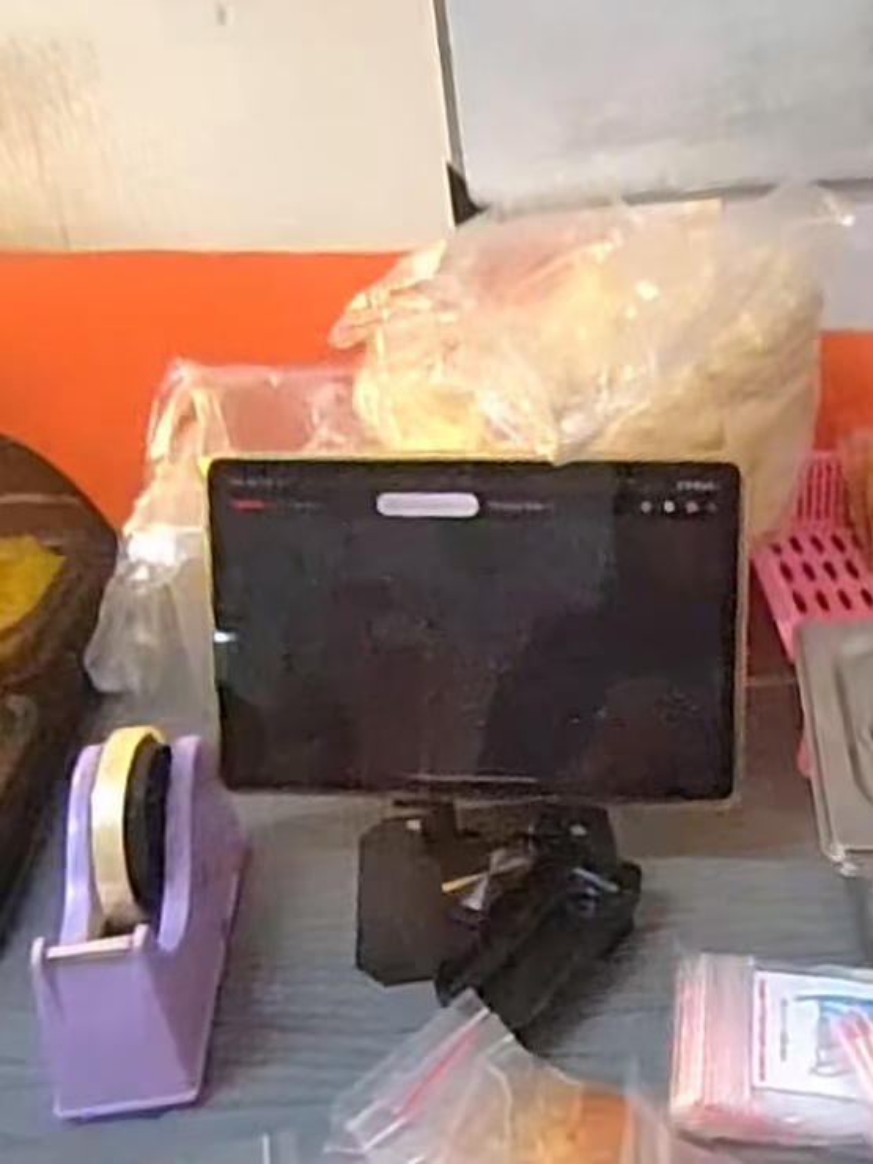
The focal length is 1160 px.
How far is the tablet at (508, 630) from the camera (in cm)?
55.2
